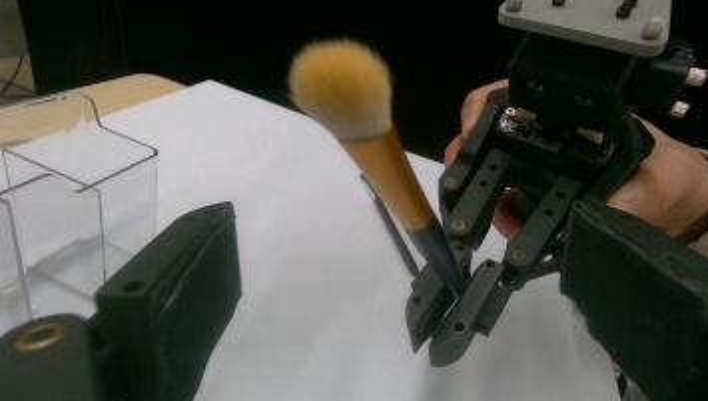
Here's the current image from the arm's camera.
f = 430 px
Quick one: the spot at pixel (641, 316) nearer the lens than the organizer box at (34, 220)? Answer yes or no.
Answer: yes
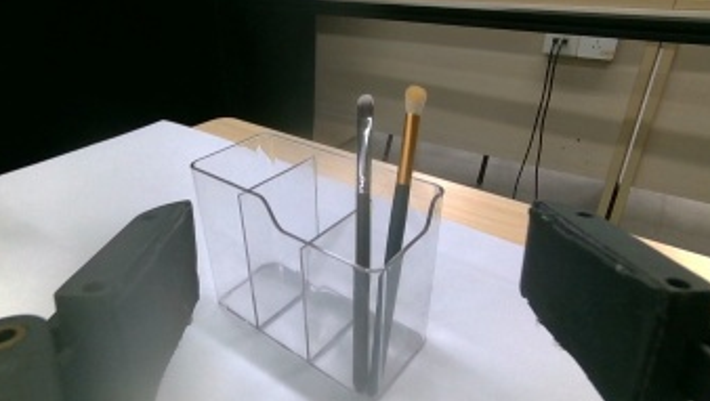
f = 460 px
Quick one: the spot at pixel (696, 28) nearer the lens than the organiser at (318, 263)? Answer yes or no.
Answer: no
